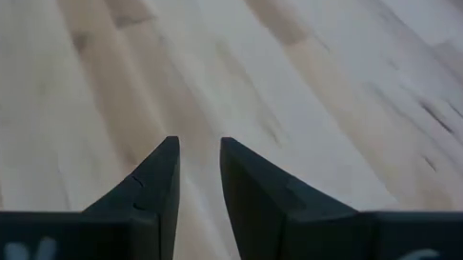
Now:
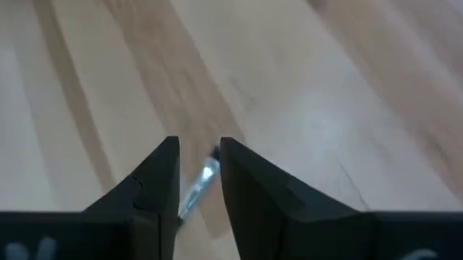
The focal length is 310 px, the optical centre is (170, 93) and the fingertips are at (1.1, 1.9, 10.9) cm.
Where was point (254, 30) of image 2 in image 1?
[26, 64]
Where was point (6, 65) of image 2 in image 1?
out of view
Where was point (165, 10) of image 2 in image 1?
out of view
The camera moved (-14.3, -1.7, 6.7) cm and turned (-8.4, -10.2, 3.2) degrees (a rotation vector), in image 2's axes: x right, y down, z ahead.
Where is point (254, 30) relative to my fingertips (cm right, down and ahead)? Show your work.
Same point in image 1: (26, 64)
Lens distortion: small
Without the rotation = (26, 64) rotated by (8.4, 10.2, -3.2) degrees = (84, 27)
Disparity in x = 84 - 254 = -170 px
Pixels from centre = 84 - 170 = -86 px
Depth = (focal length × move right - pixels from centre × move ahead) / disparity = (310 × (-14.3) - (-86) × 6.7) / (-170) = (-4433 - (-576.2)) / (-170) = -3856.8 / (-170) = 22.7 cm
Right of the camera = (x - centre x) × depth / focal length = (254 - 170) × 22.7 / 310 = 6.2 cm
Down from the camera = (y - centre y) × depth / focal length = (30 - 93) × 22.7 / 310 = -4.6 cm
From the fingertips = (right, down, depth) - fingertips = (6.2, -4.6, 22.7) - (1.1, 1.9, 10.9) = (5.1, -6.5, 11.8) cm
Is that point where the fingertips would close? no
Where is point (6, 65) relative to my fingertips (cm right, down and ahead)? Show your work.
Same point in image 1: out of view, so can't triangulate
Estimated depth ≈ 25.2 cm
Right of the camera ≈ -13.5 cm
Down from the camera ≈ -2.3 cm
From the fingertips = (right, down, depth) - fingertips = (-13.5, -2.3, 25.2) - (1.1, 1.9, 10.9) = (-14.6, -4.2, 14.3) cm
Is that point where the fingertips would close? no
